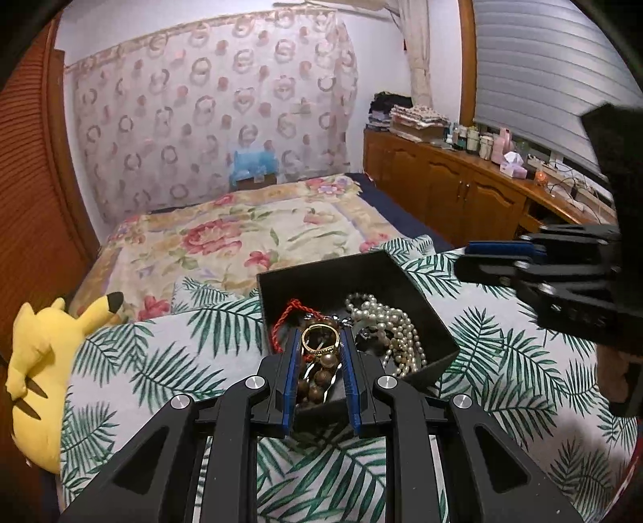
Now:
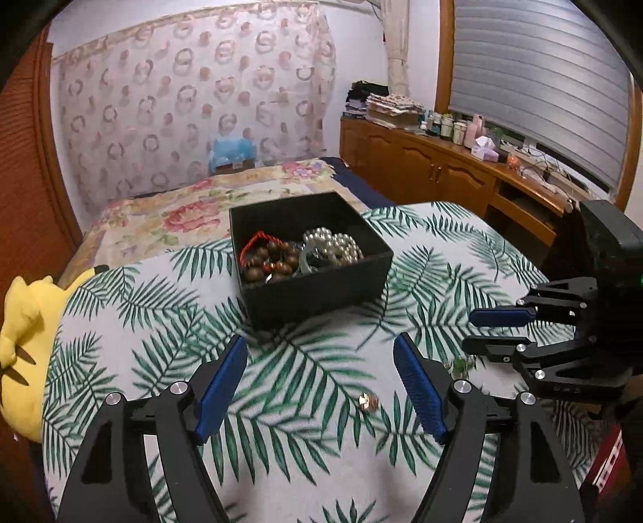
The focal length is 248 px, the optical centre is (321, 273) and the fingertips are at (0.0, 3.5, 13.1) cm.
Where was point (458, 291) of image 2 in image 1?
[510, 364]
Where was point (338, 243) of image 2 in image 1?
[391, 322]
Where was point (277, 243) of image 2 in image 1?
[316, 316]
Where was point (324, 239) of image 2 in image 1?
[375, 318]
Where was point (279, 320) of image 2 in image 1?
[324, 421]
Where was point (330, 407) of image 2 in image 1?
[377, 512]
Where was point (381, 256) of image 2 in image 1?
[444, 359]
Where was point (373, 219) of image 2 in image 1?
[420, 272]
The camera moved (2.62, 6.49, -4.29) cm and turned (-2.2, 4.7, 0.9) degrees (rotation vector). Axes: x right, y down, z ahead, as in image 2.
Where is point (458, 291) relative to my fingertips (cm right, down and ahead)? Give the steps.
In image 1: (510, 364)
Lens distortion: too large to triangulate
Depth ~ 24.9 cm
Right of the camera ~ 15.5 cm
Down from the camera ~ 1.9 cm
From the fingertips = (right, down, depth) - fingertips = (15.5, 1.9, 24.9) - (0.0, 3.5, 13.1) = (15.5, -1.6, 11.8) cm
Is that point where the fingertips would close? no
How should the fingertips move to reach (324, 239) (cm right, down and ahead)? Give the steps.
In image 1: (375, 318)
Lens distortion: small
Corrected for the turn = (375, 318) rotated by (2.2, -4.7, -0.9) degrees = (354, 307)
Disparity in y = 307 - 239 = 68 px
Pixels from centre = 307 - 273 = 34 px
Depth = (focal length * move down - pixels from centre * move ahead) / disparity = (248 * 6.49 - 34 * (-4.29)) / 68 = (1609.52 - (-145.86)) / 68 = 1755.38 / 68 = 25.8 cm
Right of the camera = (x - centre x) * depth / focal length = (324 - 321) * 25.8 / 248 = 0.3 cm
Down from the camera = (y - centre y) * depth / focal length = (239 - 273) * 25.8 / 248 = -3.5 cm
From the fingertips = (right, down, depth) - fingertips = (0.3, -3.5, 25.8) - (0.0, 3.5, 13.1) = (0.3, -7.0, 12.7) cm
Is that point where the fingertips would close? no
